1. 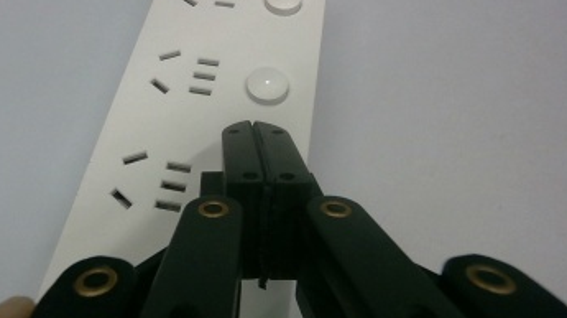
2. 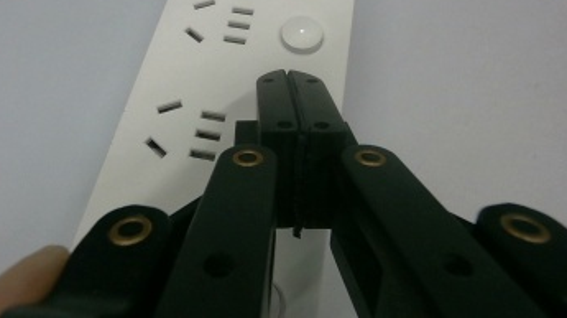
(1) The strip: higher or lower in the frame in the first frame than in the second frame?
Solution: Lower
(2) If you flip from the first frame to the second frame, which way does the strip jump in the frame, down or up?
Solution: Up
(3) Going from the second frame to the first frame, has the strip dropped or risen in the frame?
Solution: Dropped
